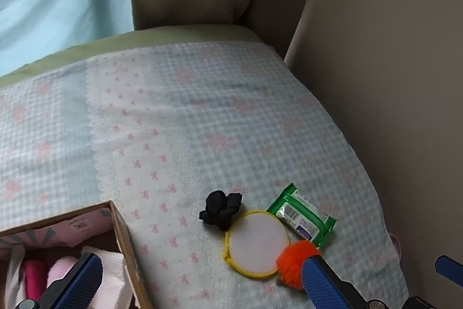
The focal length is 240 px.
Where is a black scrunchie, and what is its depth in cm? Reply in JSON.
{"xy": [220, 209], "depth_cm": 35.8}
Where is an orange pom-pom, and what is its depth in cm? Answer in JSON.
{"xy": [293, 262], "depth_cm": 31.5}
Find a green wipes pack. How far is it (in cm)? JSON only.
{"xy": [303, 216], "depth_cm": 37.2}
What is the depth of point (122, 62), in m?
0.516
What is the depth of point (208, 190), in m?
0.410
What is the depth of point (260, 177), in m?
0.426
